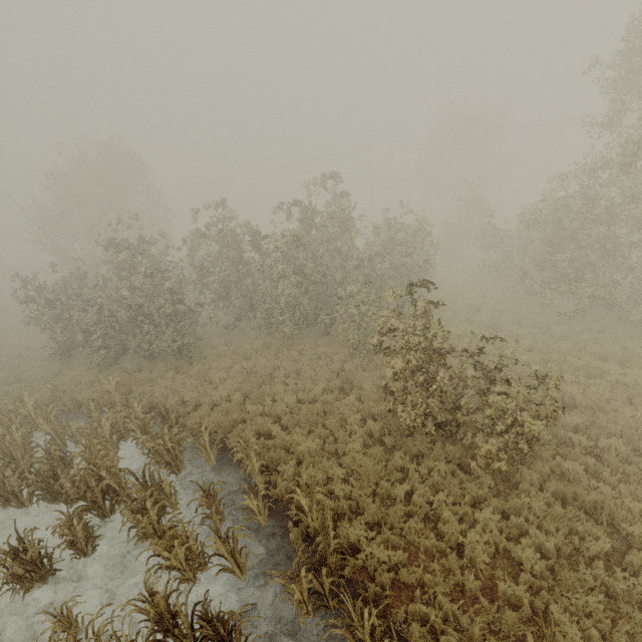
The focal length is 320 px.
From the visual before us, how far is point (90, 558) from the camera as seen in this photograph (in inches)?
295

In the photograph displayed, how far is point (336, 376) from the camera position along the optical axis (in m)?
13.2

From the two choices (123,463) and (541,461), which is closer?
(541,461)

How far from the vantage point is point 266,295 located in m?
16.1

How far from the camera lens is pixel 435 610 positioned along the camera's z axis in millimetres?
5625

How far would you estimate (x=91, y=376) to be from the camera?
15.0 meters

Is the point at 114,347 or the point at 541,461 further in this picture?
the point at 114,347

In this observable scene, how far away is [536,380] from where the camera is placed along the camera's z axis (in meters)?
6.94

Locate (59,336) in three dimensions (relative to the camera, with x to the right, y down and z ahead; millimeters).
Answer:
(-13750, 818, 16891)

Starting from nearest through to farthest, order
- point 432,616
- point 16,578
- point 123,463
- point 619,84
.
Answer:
point 432,616 < point 16,578 < point 123,463 < point 619,84

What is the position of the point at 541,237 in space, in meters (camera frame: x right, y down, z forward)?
(9.24, -3.52, 13.48)

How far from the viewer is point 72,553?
23.7 ft

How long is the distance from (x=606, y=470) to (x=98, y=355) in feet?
64.9

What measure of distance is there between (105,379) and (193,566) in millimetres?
9095

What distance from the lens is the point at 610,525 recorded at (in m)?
6.48

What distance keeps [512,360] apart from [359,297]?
6255 millimetres

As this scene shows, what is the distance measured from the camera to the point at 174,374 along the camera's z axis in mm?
14586

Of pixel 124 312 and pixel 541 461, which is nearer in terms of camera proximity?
pixel 541 461

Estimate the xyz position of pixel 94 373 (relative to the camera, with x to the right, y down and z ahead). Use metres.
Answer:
(-10.69, 2.49, 15.16)

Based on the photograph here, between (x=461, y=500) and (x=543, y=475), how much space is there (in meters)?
2.31

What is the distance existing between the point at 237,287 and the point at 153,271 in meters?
4.01

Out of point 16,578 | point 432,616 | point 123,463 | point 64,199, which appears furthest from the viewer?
point 64,199
